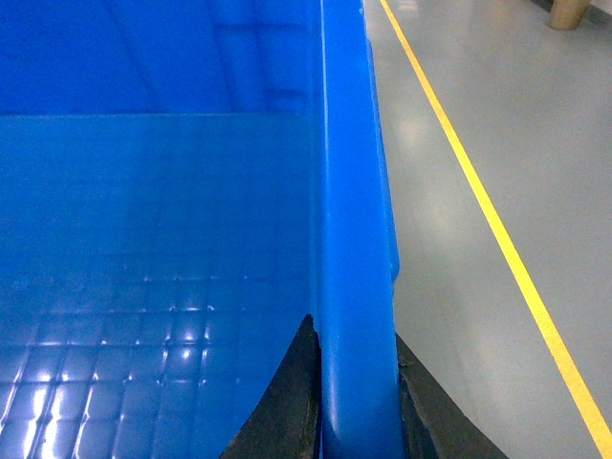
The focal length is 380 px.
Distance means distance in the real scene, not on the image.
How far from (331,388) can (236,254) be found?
0.655 feet

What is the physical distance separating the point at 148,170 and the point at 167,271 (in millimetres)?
87

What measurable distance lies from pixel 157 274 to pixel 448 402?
0.228m

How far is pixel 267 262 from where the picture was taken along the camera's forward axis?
261mm

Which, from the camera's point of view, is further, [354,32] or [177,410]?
[177,410]

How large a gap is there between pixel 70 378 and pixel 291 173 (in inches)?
7.72

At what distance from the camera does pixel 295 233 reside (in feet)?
0.884

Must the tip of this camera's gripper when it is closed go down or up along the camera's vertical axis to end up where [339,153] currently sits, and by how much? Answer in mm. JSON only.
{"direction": "up", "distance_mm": 44}

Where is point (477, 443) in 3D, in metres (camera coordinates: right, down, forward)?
(0.027, 0.034, 0.064)

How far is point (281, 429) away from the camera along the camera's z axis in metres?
0.066

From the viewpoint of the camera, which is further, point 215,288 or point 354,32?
point 215,288

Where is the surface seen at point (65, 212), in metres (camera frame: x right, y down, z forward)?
(-0.183, -0.019, 0.279)

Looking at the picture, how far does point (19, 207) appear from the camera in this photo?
0.924ft

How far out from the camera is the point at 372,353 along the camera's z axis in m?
0.077

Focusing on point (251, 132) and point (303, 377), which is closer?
point (303, 377)

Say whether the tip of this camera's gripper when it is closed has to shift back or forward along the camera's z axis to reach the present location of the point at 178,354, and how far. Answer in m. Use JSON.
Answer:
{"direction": "forward", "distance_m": 0.132}

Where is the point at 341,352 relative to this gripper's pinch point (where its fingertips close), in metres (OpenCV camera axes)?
(-0.003, 0.000, -0.025)

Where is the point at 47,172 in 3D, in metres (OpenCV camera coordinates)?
(-0.207, -0.051, 0.294)

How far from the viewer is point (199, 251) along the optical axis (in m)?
0.265

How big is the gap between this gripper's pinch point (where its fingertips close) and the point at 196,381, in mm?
159

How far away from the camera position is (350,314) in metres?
0.081

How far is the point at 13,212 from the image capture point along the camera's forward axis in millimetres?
280

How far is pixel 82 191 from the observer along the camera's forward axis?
0.287 m

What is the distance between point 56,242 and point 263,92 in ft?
0.613

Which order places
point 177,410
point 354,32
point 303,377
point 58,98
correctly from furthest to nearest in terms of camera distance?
1. point 58,98
2. point 177,410
3. point 354,32
4. point 303,377

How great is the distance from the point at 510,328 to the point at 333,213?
131.0 centimetres

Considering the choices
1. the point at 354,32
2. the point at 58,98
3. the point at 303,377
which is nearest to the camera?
the point at 303,377
